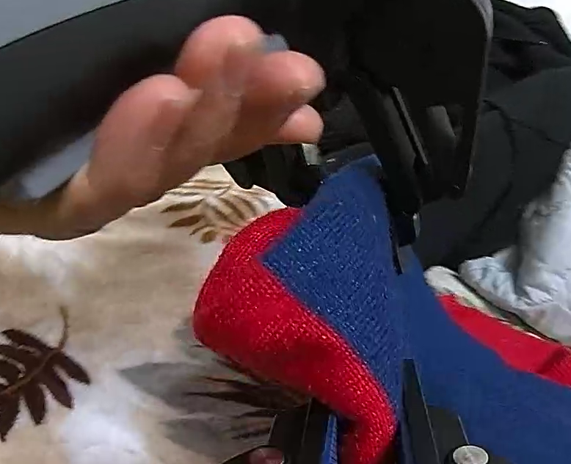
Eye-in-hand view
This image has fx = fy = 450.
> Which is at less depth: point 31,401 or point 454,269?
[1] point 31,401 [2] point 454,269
1
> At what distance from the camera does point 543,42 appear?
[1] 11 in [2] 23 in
2
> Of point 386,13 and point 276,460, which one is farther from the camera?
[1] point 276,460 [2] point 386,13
2
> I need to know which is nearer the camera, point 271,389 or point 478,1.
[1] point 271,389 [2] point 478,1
2
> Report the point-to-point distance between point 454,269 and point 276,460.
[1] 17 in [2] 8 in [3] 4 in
1
